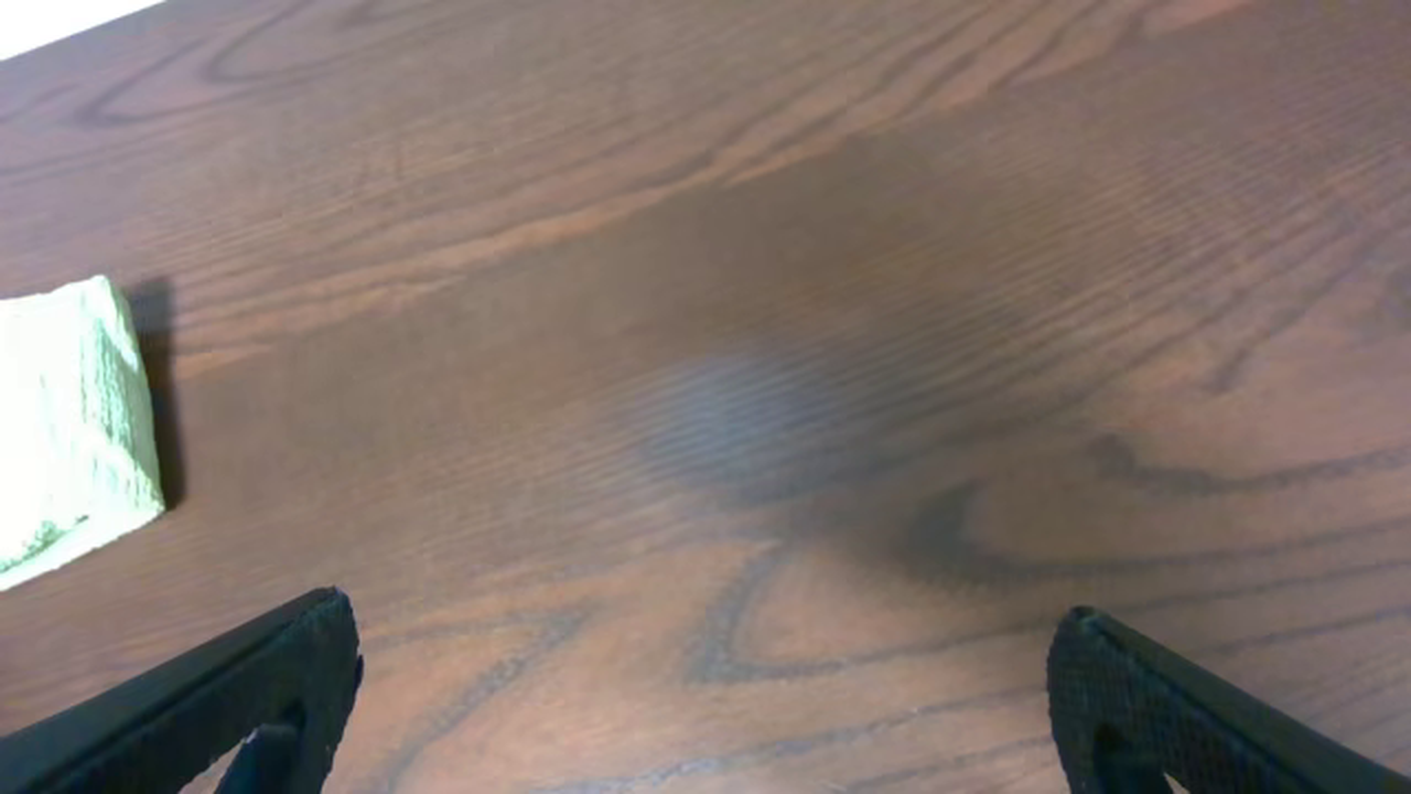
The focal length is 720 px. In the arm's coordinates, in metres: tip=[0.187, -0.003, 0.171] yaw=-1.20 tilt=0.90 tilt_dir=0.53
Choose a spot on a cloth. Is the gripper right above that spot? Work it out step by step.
Cloth: pixel (80, 492)
Where the gripper would land: (801, 711)
Gap right in the image ≈ -0.313 m
Gap up in the image ≈ 0.086 m
Image right, in the arm's axes = (cos(yaw), sin(yaw)) = (cos(-1.20), sin(-1.20)) = (0.362, -0.932)
Image up, in the arm's axes = (-sin(yaw), cos(yaw)) = (0.932, 0.362)
Move = gap right * image right + gap up * image up = -0.313 * (0.362, -0.932) + 0.086 * (0.932, 0.362) = (-0.033, 0.323) m
Goal = tip + move = (0.187, -0.003) + (-0.033, 0.323) = (0.154, 0.320) m
Length of the move = sqrt((-0.033)^2 + 0.323^2) = 0.325 m
Lined up (within 0.02 m)? 0.325 >= 0.02, so no
